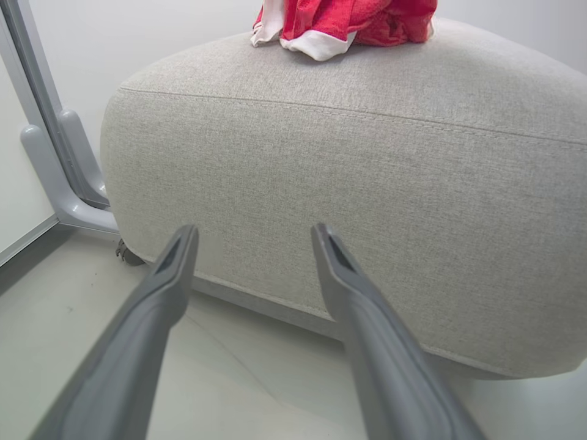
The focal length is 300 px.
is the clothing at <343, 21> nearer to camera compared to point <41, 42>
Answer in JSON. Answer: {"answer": true}
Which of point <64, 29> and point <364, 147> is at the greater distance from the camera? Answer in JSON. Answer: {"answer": "point <64, 29>"}
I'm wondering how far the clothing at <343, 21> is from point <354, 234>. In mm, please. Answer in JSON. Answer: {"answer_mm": 183}
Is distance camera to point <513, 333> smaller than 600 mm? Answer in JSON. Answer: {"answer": true}
